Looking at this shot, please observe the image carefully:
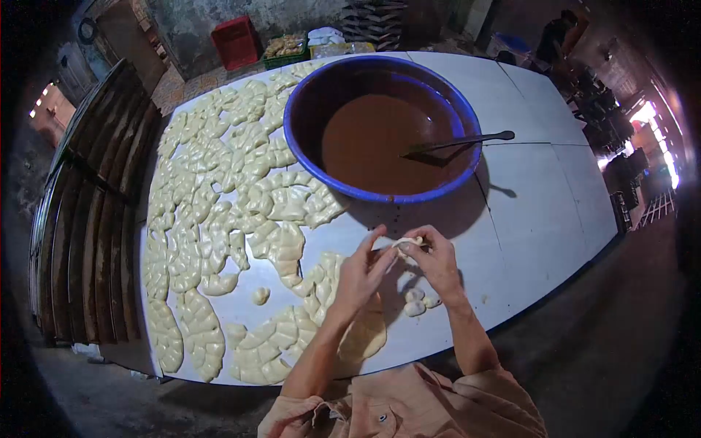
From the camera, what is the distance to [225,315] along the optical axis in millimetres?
423

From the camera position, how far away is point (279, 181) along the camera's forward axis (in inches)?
20.50

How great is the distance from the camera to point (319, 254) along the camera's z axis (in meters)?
0.476

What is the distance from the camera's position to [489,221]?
0.508 metres

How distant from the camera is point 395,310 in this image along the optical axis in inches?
17.54

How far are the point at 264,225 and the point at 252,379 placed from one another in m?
0.368

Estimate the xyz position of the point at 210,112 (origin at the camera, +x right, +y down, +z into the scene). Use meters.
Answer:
(-0.486, -0.374, 0.596)

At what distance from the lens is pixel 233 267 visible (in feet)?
1.499

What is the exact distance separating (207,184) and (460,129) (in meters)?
0.669

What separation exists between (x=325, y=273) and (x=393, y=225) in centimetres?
18.2

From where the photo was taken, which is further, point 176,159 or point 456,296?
point 176,159

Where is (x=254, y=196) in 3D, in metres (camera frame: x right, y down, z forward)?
(-0.230, -0.058, 0.502)

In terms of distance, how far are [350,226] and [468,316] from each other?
1.006 feet

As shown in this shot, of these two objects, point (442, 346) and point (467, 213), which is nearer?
point (442, 346)

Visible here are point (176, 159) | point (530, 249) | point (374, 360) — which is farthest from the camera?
point (176, 159)

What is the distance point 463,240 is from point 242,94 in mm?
810

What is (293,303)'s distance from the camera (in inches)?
17.26

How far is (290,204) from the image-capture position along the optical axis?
19.70 inches

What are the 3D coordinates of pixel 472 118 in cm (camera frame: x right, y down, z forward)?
(28.2, -23.7, 42.5)

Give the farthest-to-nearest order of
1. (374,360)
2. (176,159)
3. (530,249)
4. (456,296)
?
(176,159)
(530,249)
(374,360)
(456,296)

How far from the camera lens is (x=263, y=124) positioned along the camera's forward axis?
0.572 metres

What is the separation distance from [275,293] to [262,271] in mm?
57

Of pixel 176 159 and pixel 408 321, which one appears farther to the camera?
pixel 176 159
